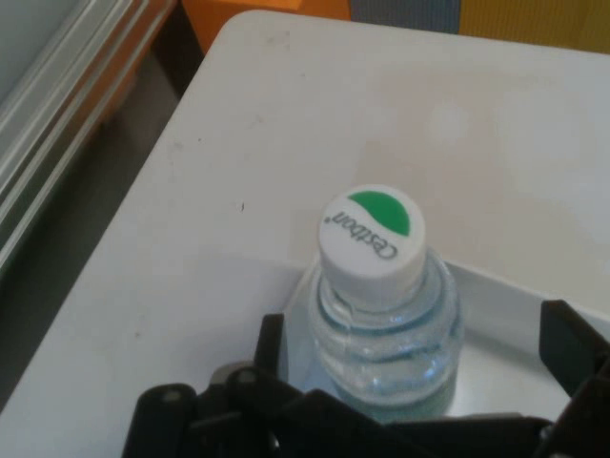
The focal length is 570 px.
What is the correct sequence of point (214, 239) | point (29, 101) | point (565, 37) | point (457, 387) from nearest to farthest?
point (457, 387) → point (214, 239) → point (29, 101) → point (565, 37)

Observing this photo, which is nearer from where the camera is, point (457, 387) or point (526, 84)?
point (457, 387)

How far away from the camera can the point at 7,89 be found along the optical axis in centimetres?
53.0

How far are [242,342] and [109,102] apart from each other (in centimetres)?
34.7

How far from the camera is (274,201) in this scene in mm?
397

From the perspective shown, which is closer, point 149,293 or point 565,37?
point 149,293

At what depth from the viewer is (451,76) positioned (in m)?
0.426

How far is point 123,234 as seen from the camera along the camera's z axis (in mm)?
402

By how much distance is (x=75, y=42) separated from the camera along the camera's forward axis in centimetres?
55.7

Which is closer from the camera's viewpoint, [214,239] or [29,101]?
[214,239]

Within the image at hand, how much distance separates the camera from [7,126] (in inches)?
19.92

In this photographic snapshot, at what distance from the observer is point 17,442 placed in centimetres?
34.3

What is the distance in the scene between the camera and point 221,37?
1.569 ft

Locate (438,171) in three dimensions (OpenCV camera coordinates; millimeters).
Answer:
(90, -39, 391)

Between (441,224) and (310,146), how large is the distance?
0.362ft

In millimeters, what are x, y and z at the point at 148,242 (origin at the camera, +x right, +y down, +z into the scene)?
(-108, 10, 396)

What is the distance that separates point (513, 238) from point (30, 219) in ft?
1.311

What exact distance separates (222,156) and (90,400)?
18.6 centimetres

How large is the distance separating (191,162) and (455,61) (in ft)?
0.688

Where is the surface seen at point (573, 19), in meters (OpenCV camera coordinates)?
(0.303, -0.236, 0.658)

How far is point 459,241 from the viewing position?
36.4cm

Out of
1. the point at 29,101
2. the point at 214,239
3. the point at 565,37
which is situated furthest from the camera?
the point at 565,37

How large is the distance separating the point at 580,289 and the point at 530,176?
0.268ft
